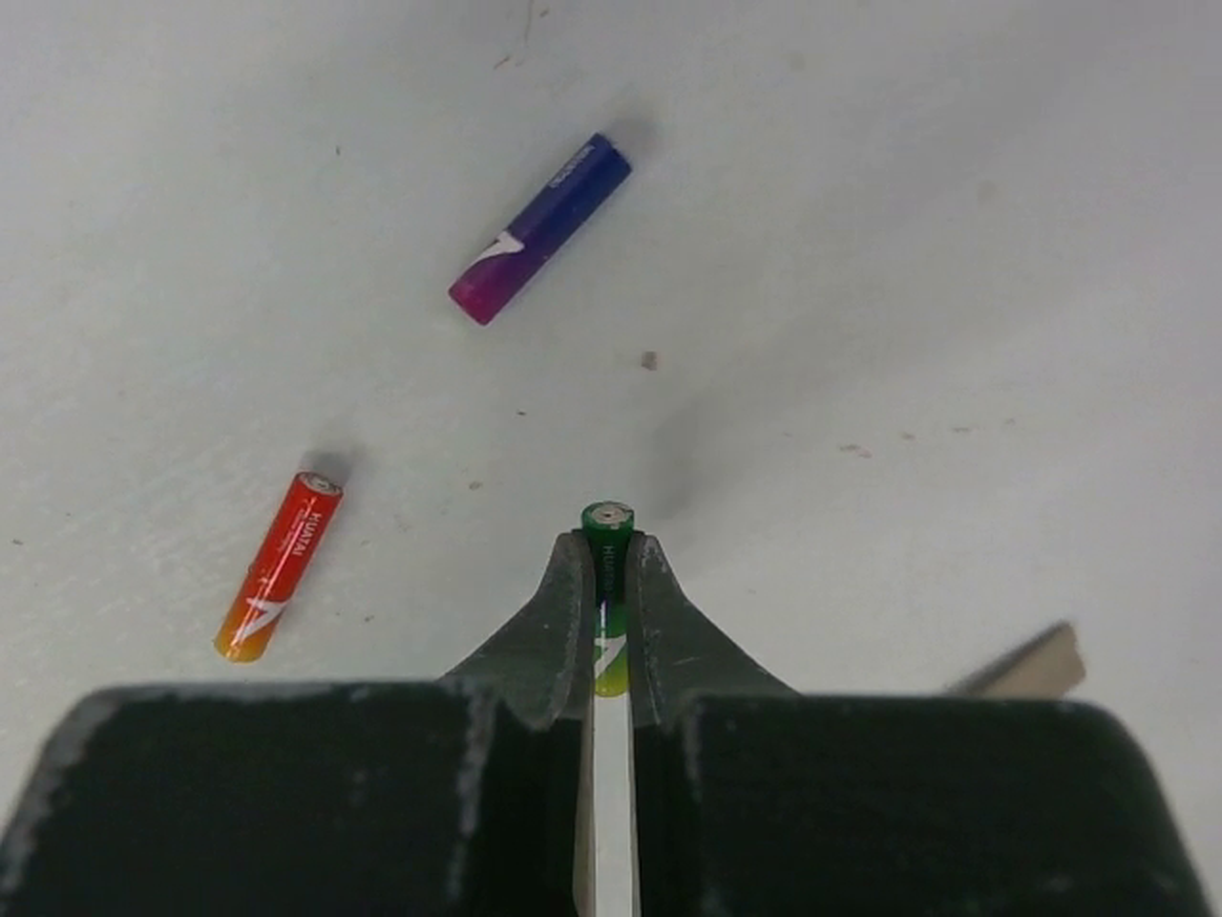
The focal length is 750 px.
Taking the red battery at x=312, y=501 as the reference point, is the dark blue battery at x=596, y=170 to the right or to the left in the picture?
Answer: Right.
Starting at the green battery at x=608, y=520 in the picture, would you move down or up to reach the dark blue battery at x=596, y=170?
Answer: Up.
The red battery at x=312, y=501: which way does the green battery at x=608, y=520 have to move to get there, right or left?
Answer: Left.
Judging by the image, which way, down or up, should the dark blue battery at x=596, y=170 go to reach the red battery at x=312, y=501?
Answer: Down.
